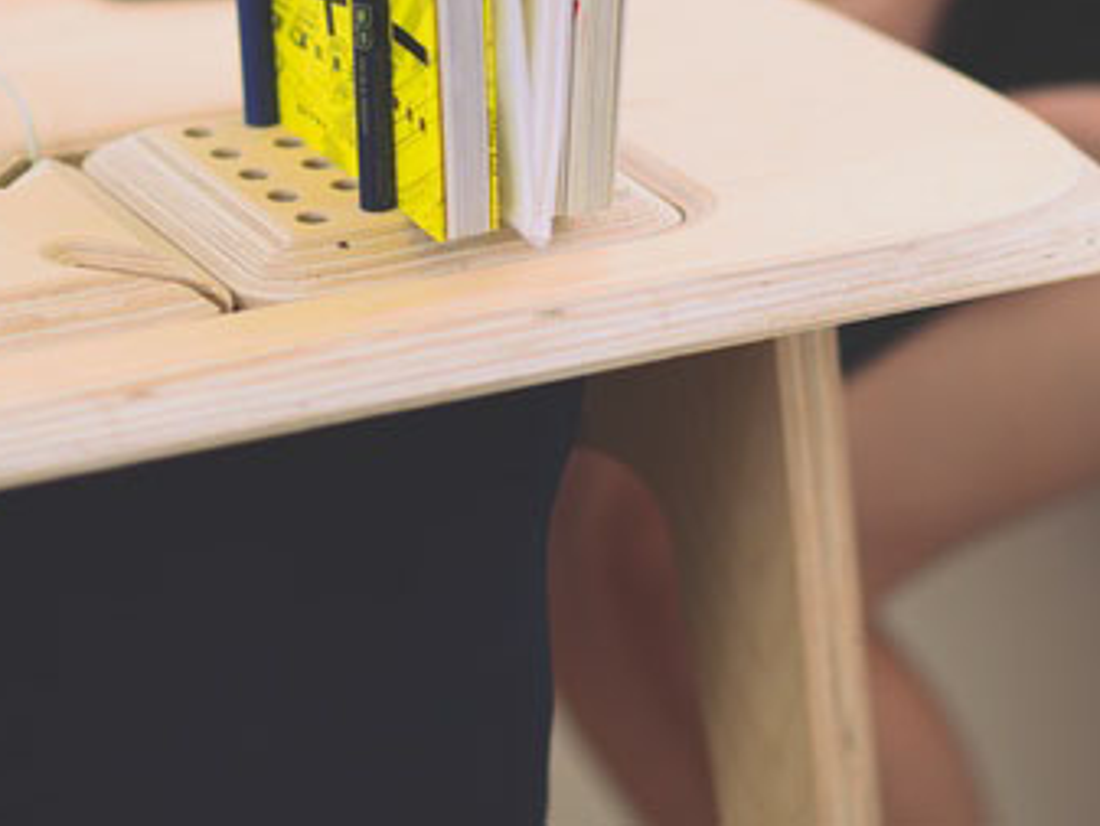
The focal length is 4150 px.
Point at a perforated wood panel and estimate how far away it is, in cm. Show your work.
Pixel: (308, 210)
Opposite edges: (86, 171), (674, 223)
Span in the image = sqrt((674 - 86)**2 + (223 - 171)**2) = 590 px
Actual span ~ 20.3 cm
Distance = focal length * actual span / span in the image = 4150 * 20.3 / 590 = 142.8 cm
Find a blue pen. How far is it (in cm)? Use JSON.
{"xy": [370, 8], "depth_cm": 136.9}
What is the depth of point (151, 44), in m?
1.61
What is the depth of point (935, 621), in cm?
232.0
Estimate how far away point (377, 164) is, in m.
1.40
